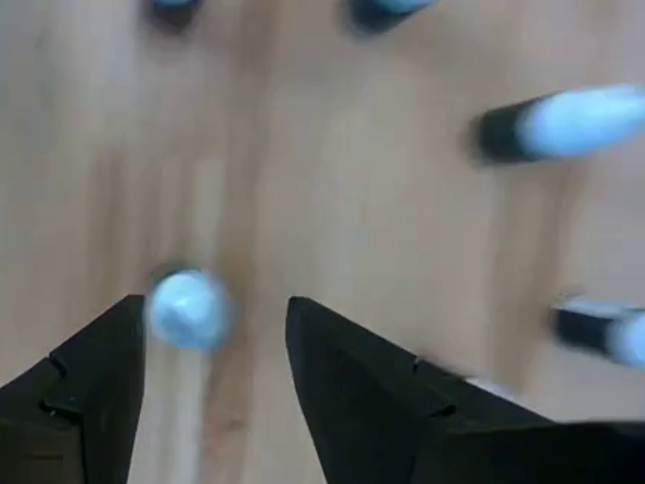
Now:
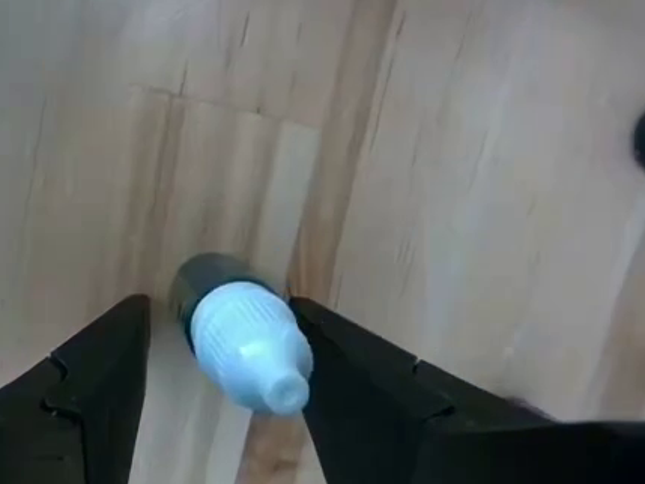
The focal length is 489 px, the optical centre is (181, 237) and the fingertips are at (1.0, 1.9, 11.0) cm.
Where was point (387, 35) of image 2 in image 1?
[265, 91]
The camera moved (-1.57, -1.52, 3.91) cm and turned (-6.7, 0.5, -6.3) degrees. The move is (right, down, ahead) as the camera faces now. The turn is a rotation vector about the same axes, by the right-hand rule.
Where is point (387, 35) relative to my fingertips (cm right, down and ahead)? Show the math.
In image 1: (265, 91)
Lens distortion: small
With the camera's turn undone = (265, 91) rotated by (6.7, -0.5, 6.3) degrees = (283, 37)
Disparity in x = 283 - 387 = -104 px
Pixels from centre = 283 - 181 = 102 px
Depth = (focal length * move right - pixels from centre * move ahead) / disparity = (489 * (-1.57) - 102 * 3.91) / (-104) = (-767.73 - 398.82) / (-104) = -1166.55 / (-104) = 11.2 cm
Right of the camera = (x - centre x) * depth / focal length = (387 - 181) * 11.2 / 489 = 4.7 cm
Down from the camera = (y - centre y) * depth / focal length = (35 - 237) * 11.2 / 489 = -4.6 cm
Offset = (right, down, depth) - fingertips = (4.7, -4.6, 11.2) - (1.0, 1.9, 11.0) = (3.7, -6.5, 0.2) cm
Is that point where the fingertips would close? no
